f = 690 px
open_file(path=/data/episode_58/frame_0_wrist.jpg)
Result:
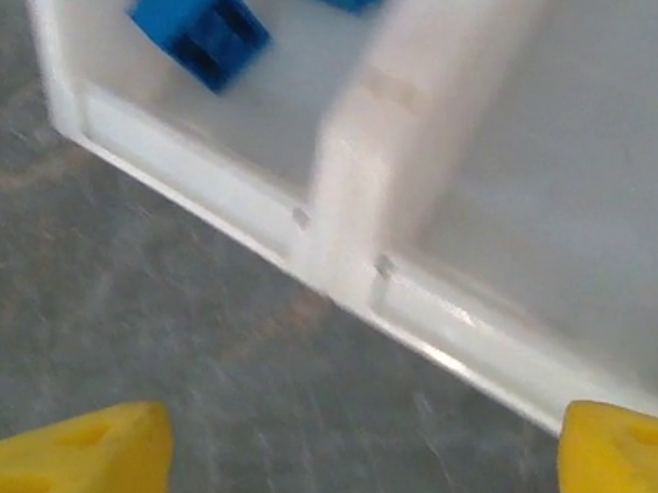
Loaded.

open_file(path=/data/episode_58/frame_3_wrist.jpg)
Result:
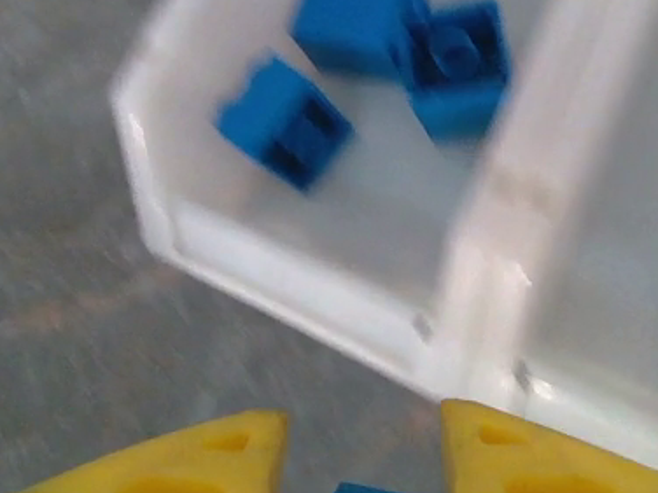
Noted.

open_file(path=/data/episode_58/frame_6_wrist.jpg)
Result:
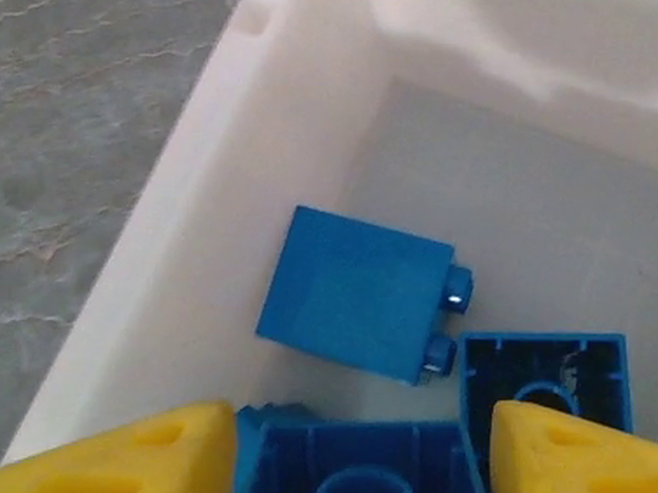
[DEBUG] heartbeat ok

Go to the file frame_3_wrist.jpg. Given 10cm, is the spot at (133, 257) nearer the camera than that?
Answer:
No
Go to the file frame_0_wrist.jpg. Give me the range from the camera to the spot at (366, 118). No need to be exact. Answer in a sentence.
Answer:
Looking through the camera, the spot at (366, 118) is about 17cm away.
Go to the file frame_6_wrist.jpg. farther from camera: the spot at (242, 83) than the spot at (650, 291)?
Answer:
No
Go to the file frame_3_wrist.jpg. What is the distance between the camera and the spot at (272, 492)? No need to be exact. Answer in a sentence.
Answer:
The spot at (272, 492) has a depth from the camera of 7cm.
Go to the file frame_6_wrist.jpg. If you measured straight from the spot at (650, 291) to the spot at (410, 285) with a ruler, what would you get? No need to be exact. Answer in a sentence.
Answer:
As the crow flies, the spot at (650, 291) to the spot at (410, 285) is 7cm.
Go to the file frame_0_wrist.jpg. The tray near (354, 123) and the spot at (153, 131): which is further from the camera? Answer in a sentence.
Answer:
Out of the tray near (354, 123) and the spot at (153, 131), the one further from the camera is the spot at (153, 131).
